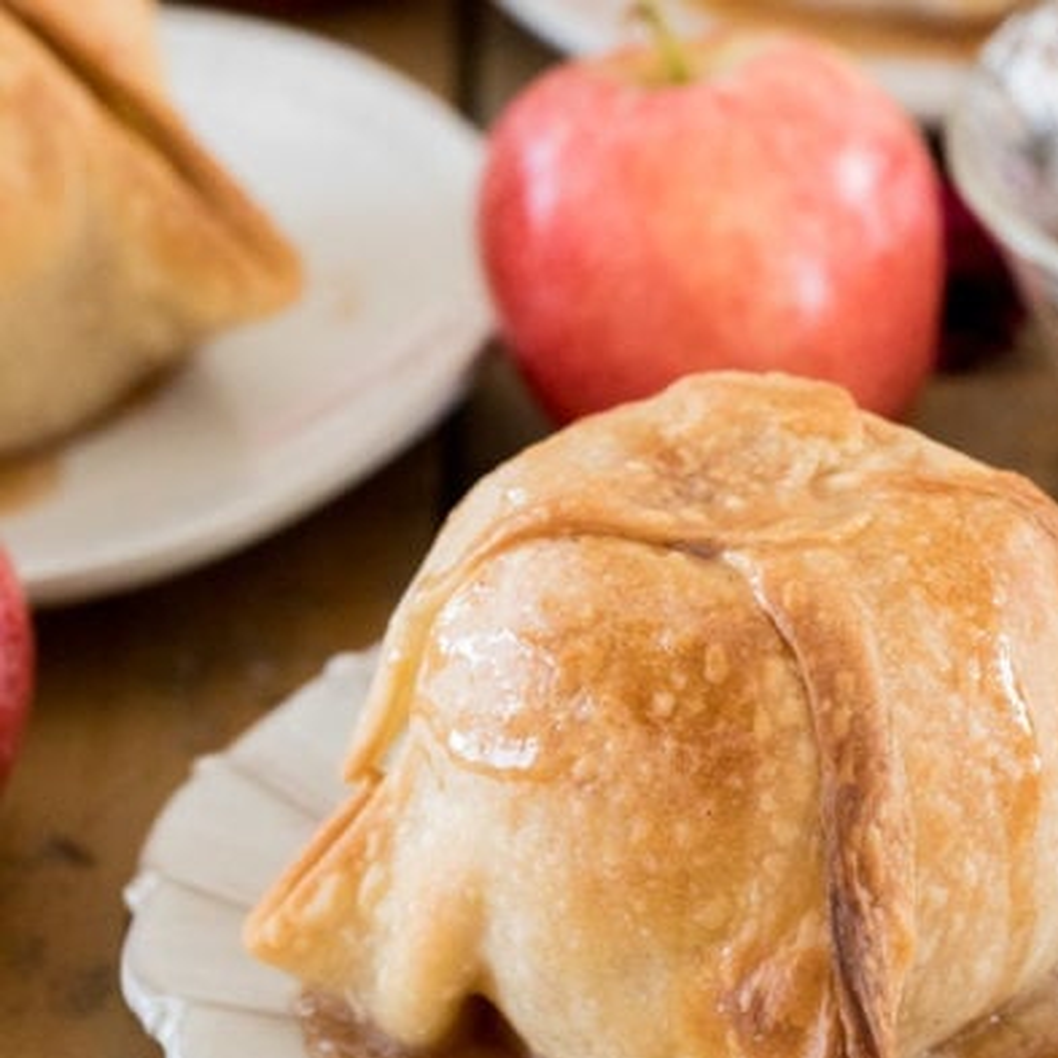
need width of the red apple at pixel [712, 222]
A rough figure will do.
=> 3 in.
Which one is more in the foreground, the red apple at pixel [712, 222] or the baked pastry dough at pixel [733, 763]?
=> The baked pastry dough.
